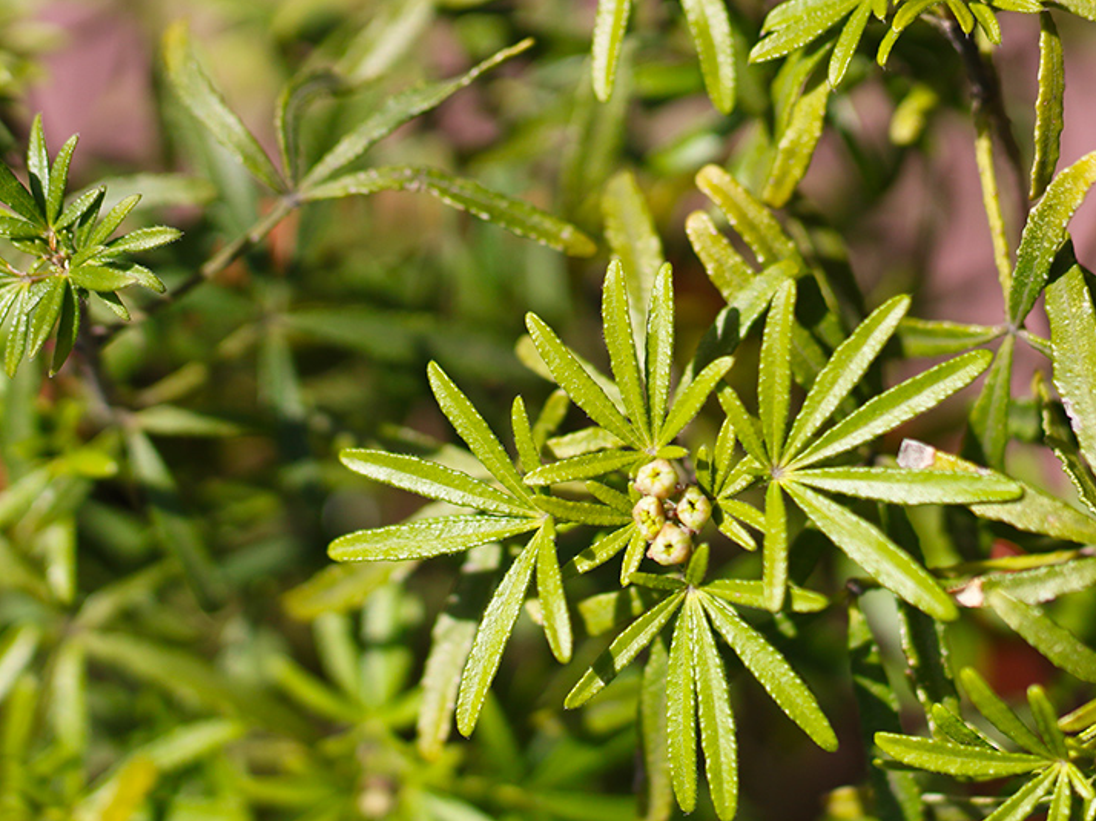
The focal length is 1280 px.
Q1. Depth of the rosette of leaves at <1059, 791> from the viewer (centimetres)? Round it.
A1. ~17 centimetres.

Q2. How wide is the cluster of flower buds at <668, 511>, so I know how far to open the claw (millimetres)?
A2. ~11 millimetres.

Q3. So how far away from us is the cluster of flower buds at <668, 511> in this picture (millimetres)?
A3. ~172 millimetres.

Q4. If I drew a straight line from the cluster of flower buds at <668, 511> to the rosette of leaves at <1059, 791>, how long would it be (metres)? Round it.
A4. ~0.06 metres.

